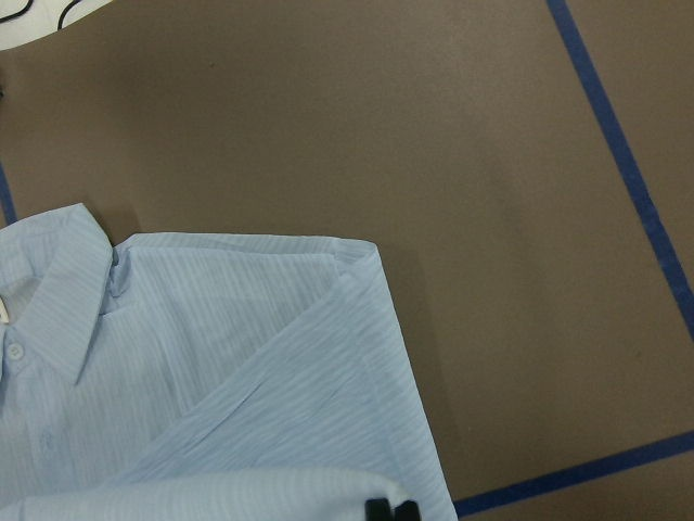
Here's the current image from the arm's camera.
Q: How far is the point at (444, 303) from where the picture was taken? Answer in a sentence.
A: In camera coordinates, the point at (444, 303) has a depth of 30.3 centimetres.
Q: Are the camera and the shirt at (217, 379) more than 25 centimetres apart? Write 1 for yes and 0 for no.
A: 1
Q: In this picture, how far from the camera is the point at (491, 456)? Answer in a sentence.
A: The image puts the point at (491, 456) at a depth of 29.3 centimetres.
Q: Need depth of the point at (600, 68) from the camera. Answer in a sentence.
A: Looking through the camera, the point at (600, 68) is about 29.0 centimetres away.
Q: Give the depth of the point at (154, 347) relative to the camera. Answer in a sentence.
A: The point at (154, 347) appears at a camera distance of 33.8 centimetres.
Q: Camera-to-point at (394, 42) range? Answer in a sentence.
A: Seen from the camera, the point at (394, 42) lies at a depth of 31.6 centimetres.
